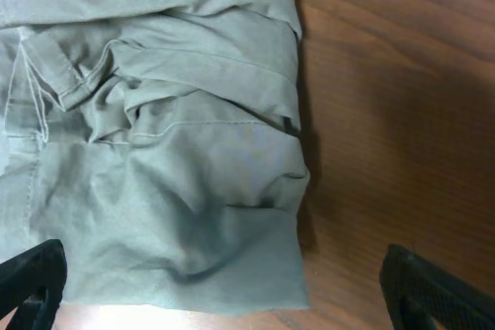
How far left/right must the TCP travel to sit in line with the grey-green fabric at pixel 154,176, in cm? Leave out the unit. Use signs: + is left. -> +3.8
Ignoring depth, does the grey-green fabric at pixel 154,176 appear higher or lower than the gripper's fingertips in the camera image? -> higher
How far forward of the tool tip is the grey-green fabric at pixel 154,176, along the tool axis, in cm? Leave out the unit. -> 8.0
